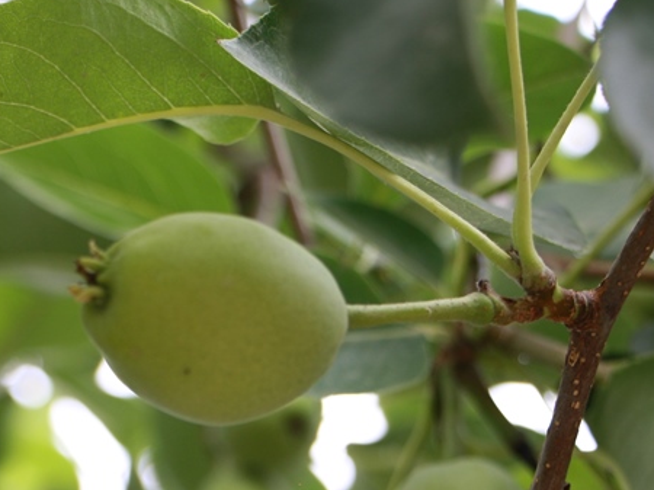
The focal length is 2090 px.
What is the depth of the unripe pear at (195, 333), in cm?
30.5
